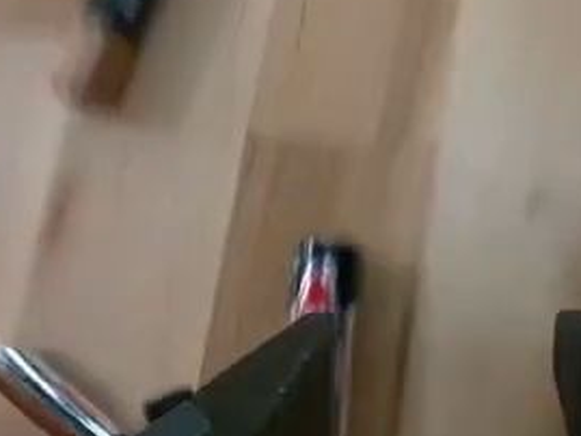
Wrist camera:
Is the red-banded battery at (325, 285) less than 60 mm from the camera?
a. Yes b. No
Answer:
b. No
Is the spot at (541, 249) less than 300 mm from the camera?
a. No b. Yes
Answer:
b. Yes
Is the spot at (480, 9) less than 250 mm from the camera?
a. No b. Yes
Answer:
b. Yes
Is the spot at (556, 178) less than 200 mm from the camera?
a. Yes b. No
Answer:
a. Yes
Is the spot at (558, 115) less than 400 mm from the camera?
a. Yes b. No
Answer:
a. Yes
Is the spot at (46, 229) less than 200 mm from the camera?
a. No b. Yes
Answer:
b. Yes
